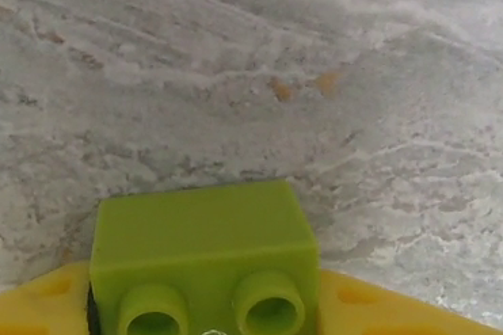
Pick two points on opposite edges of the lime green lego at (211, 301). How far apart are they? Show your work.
Actual size ~ 3.1 cm
Edges: (96, 301), (316, 301)
Size in the image = 316 - 96 = 220 px
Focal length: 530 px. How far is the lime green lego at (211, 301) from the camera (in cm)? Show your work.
Distance = focal length * actual size / size in the image = 530 * 3.1 / 220 = 7.5 cm
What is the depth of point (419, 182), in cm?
9.7
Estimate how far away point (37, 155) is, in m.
0.084
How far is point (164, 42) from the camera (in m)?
0.081
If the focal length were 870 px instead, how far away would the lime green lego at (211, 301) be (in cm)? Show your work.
Distance = focal length * actual size / size in the image = 870 * 3.1 / 220 = 12.3 cm
